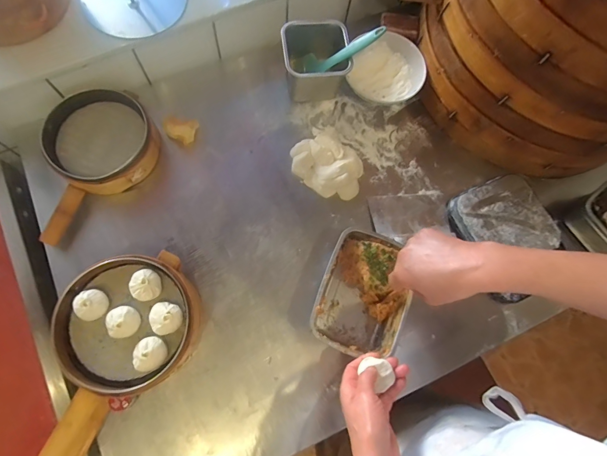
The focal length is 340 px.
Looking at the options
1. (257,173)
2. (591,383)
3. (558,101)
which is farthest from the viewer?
(591,383)

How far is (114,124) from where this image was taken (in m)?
0.598

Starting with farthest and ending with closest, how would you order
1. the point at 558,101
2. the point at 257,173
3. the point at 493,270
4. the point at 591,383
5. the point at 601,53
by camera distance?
the point at 591,383 > the point at 257,173 > the point at 558,101 > the point at 601,53 > the point at 493,270

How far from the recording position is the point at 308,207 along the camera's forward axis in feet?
2.047

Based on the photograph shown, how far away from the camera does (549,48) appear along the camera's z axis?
44.6 cm

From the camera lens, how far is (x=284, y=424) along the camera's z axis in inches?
20.81

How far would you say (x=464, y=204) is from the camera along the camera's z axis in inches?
24.31

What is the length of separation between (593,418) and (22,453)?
177.4 cm

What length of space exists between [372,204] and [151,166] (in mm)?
405

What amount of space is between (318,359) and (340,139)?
1.322ft

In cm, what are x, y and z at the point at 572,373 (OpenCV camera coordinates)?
(103.0, 55.7, 136.0)

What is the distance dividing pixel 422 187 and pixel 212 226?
39.5cm

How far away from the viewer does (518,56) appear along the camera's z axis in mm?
486

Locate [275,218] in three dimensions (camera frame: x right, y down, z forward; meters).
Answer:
(-0.052, -0.018, 0.611)

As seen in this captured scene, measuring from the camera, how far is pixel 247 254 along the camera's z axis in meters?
0.594

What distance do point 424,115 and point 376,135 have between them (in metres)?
0.122

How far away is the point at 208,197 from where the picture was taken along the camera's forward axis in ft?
2.023

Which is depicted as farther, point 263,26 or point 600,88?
point 263,26

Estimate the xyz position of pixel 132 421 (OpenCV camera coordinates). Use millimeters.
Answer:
(-264, 297, 517)

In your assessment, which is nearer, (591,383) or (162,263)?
(162,263)

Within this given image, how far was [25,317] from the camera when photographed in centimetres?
56.3

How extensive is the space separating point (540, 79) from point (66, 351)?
0.747 metres

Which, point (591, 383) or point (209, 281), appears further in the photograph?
point (591, 383)
